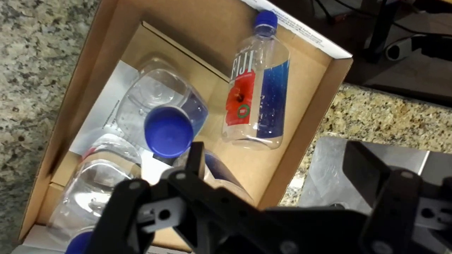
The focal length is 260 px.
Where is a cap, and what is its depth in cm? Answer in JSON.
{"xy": [168, 129], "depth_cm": 15.8}
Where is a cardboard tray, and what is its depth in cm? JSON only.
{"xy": [203, 26], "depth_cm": 34.3}
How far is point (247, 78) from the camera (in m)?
0.295
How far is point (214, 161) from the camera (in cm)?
30.7
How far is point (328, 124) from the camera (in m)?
0.450
